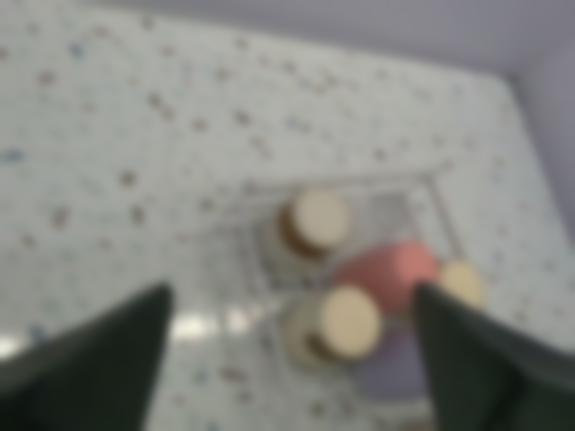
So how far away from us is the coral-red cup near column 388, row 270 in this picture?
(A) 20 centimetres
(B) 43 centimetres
B
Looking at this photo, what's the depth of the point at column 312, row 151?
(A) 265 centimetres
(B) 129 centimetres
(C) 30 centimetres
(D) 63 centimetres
D
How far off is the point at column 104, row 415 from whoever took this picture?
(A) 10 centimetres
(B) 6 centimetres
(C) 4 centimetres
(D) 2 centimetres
A
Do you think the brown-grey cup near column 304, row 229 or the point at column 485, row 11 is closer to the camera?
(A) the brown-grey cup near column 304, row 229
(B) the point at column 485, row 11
A
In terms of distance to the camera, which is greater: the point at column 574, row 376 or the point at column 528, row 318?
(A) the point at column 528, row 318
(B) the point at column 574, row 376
A
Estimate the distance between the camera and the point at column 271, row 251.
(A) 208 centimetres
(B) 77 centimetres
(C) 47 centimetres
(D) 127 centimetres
C
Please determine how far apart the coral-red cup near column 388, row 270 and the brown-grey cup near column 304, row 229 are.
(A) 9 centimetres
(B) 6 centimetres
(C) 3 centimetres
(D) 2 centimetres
A
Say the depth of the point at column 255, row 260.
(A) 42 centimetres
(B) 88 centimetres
A
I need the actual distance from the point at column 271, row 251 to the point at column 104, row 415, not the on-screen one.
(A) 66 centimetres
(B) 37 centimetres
B
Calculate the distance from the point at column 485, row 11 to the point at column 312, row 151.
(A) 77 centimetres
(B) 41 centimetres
B
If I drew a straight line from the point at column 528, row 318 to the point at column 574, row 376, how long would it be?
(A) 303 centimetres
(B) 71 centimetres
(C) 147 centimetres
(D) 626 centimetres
B
